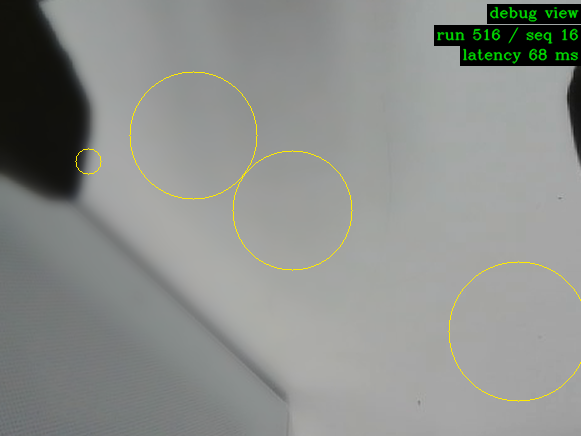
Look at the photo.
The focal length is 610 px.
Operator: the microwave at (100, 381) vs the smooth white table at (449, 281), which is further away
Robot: The smooth white table
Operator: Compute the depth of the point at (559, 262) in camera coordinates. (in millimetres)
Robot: Around 443 mm
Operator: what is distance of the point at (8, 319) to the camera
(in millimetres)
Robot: Around 328 mm
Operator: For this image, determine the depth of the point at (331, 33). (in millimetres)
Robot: Around 356 mm
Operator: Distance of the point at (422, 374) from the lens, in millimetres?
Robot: Around 516 mm
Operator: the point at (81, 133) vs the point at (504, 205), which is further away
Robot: The point at (504, 205)
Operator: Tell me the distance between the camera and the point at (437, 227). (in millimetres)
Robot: Around 429 mm
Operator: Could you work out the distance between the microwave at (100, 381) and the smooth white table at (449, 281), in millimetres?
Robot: Around 253 mm
